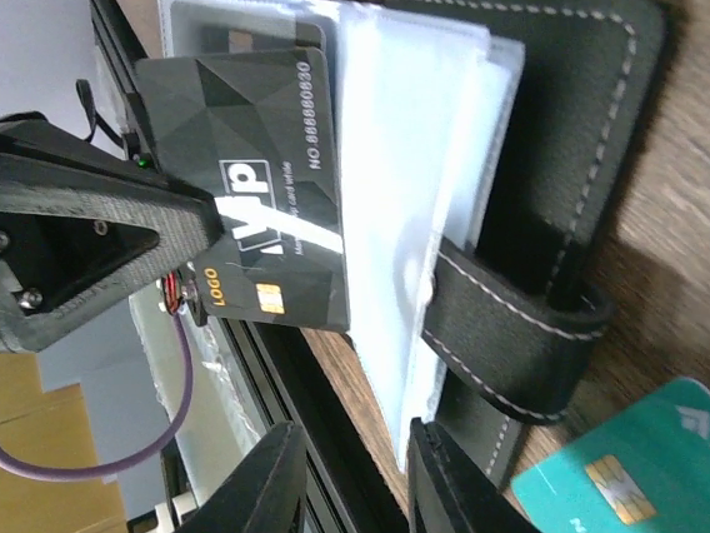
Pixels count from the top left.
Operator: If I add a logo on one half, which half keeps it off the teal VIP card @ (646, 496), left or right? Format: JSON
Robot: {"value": "left"}
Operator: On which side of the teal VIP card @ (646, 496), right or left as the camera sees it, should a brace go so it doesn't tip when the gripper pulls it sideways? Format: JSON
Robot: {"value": "left"}
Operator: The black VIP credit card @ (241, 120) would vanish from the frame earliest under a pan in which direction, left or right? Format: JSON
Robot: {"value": "right"}
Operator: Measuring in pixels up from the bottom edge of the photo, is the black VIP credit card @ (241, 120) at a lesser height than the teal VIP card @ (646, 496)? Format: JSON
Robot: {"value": "no"}
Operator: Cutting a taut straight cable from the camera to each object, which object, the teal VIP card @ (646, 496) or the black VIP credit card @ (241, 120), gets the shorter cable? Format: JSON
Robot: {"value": "the teal VIP card"}
